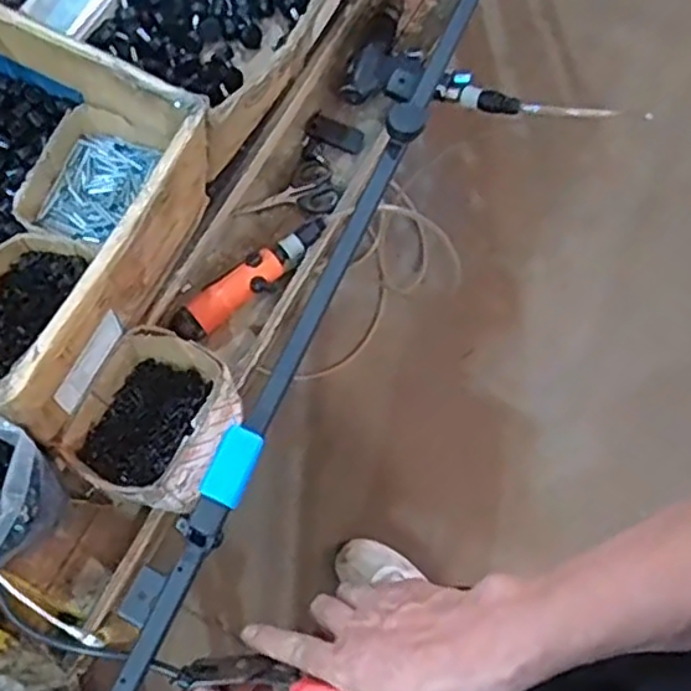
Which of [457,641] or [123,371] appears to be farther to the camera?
[123,371]

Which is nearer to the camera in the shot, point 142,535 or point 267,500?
point 142,535

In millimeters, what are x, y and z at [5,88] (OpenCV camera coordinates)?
(-385, -291, 817)

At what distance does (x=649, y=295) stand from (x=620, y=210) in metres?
0.175

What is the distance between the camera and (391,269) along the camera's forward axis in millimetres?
1593

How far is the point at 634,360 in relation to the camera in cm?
162.3

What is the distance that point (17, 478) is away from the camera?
611 millimetres

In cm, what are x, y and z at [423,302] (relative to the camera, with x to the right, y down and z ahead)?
(14.9, -8.9, 160.5)

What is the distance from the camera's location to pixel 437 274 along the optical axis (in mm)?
1638

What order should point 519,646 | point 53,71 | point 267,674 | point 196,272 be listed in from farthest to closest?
point 196,272
point 53,71
point 267,674
point 519,646

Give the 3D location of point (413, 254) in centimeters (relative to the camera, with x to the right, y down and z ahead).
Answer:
(13.2, -18.9, 163.0)

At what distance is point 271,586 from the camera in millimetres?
1411

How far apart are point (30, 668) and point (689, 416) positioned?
1407 millimetres

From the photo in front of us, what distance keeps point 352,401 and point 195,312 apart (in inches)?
28.72

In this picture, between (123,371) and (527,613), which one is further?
(123,371)

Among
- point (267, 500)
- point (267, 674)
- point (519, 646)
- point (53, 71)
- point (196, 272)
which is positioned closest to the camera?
point (519, 646)

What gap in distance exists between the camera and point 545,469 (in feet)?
4.937

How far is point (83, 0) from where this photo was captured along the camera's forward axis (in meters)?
0.858

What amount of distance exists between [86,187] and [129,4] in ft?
0.804

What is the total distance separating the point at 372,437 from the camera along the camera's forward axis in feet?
4.996

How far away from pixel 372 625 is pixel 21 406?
1.119 feet

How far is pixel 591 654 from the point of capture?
0.455 m

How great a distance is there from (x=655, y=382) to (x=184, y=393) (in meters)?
1.131
